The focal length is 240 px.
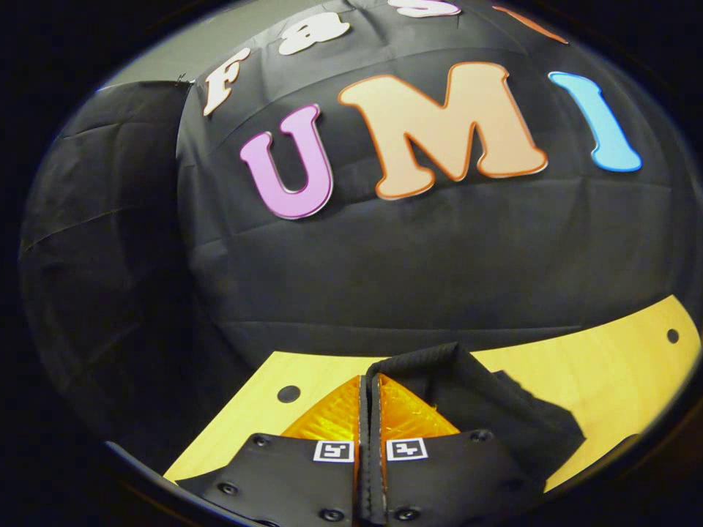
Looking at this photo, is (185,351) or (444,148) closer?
(444,148)

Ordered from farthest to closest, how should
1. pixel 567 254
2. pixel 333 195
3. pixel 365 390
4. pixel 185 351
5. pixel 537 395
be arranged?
1. pixel 185 351
2. pixel 333 195
3. pixel 567 254
4. pixel 537 395
5. pixel 365 390

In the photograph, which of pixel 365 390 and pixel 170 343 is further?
pixel 170 343

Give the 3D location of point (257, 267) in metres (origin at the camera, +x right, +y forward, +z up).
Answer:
(-0.297, 0.725, -0.008)

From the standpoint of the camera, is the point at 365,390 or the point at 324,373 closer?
the point at 365,390

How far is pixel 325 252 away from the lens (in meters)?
0.602

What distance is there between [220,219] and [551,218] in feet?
3.043

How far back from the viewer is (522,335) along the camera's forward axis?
444mm

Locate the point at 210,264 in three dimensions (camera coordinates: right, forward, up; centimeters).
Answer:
(-53.5, 80.7, 0.9)

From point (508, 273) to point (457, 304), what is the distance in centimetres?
14.4

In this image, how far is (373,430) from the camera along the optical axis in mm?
75

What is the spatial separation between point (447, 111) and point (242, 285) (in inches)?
32.31

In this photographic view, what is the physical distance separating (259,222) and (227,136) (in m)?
0.359

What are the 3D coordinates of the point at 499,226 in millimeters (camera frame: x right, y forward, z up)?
(292, 413, 92)

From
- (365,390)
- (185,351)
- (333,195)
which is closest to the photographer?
(365,390)

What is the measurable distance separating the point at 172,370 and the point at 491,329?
1.032 meters

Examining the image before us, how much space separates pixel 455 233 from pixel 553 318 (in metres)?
0.329

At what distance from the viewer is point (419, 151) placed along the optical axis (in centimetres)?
41.6

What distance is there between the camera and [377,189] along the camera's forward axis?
484mm

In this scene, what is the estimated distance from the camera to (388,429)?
75 millimetres

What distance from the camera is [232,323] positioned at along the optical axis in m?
0.868

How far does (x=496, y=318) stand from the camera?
1.534 feet

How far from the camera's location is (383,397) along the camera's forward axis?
0.103 metres
